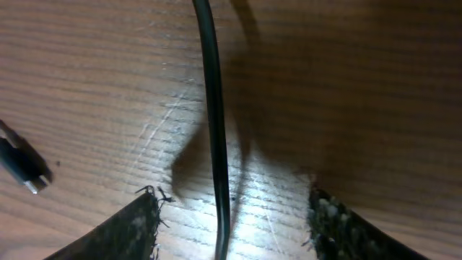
Current distance from fingertips to the black plug? Reply in plain English. Looks like 10.8 cm.
